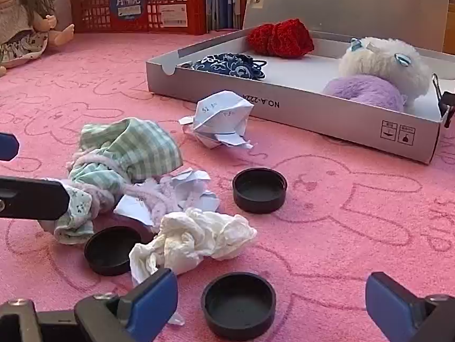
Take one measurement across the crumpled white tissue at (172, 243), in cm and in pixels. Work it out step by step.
Real span ~ 6.1 cm
Endpoints: (129, 258), (246, 220)
Apparent span = sqrt((246 - 129)**2 + (258 - 220)**2) = 123 px
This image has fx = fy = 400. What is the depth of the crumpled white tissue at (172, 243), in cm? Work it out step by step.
Depth = focal length * real span / apparent span = 400 * 6.1 / 123 = 19.8 cm
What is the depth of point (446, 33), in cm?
50.6
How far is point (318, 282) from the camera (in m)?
0.192
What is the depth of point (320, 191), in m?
0.257
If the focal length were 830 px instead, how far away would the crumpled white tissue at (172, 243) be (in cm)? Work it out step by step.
Depth = focal length * real span / apparent span = 830 * 6.1 / 123 = 41.2 cm
